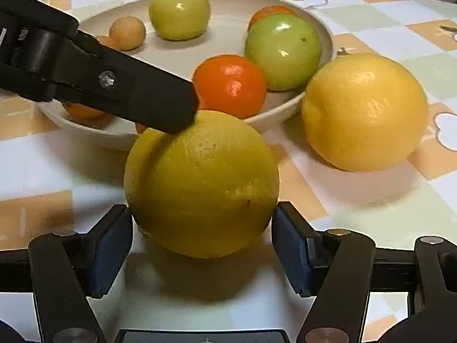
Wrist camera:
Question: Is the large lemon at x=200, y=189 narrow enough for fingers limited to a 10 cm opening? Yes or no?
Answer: Yes.

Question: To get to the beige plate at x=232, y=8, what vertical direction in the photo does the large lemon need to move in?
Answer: Up.

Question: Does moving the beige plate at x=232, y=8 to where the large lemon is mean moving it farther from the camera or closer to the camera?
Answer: Closer.

